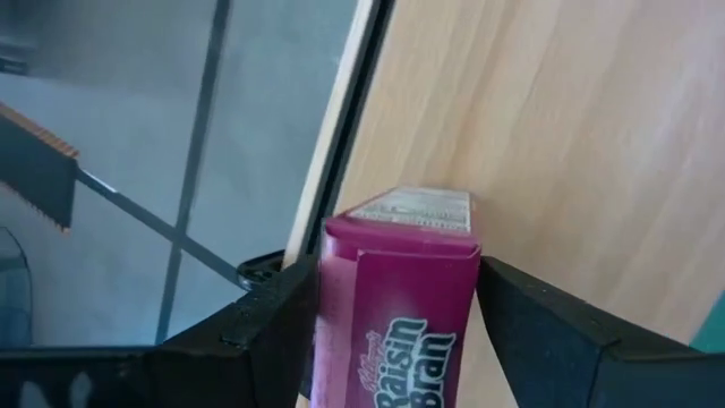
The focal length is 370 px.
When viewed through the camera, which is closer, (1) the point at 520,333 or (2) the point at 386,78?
(1) the point at 520,333

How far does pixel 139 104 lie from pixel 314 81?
1.029m

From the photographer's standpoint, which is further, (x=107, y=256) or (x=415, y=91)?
(x=107, y=256)

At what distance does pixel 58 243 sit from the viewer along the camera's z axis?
2324mm

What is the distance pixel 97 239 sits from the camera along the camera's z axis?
211.7cm

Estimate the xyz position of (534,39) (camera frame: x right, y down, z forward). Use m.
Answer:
(0.086, -0.086, 0.185)

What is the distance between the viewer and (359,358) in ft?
0.309

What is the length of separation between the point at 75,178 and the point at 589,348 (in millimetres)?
2719

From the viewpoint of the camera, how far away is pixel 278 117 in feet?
4.710

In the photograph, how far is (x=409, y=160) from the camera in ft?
0.726

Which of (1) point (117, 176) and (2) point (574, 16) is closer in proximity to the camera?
(2) point (574, 16)

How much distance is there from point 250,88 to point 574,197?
58.65 inches

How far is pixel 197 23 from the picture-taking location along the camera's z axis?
1562mm

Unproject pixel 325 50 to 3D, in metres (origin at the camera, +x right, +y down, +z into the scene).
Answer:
(-0.144, -0.564, 1.313)

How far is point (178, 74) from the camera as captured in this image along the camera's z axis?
1652 millimetres

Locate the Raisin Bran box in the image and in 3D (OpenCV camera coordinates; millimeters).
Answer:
(397, 296), at (8, 22, 90)

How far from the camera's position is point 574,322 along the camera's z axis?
66mm

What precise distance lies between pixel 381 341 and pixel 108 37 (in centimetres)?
236.4
